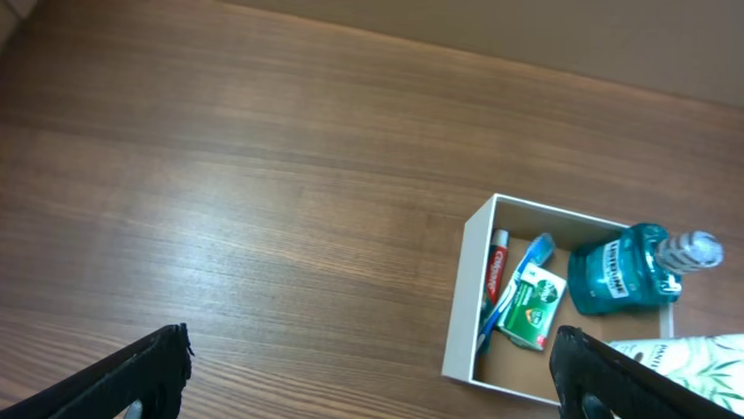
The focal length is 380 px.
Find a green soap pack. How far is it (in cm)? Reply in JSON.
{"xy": [526, 321], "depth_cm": 41.9}
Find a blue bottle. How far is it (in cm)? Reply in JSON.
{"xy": [626, 271], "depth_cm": 36.8}
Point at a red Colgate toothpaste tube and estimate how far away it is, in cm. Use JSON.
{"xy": [500, 239], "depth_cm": 46.2}
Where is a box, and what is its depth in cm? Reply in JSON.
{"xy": [509, 370], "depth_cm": 42.8}
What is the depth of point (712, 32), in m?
0.489
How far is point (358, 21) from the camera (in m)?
0.582
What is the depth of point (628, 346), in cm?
33.8
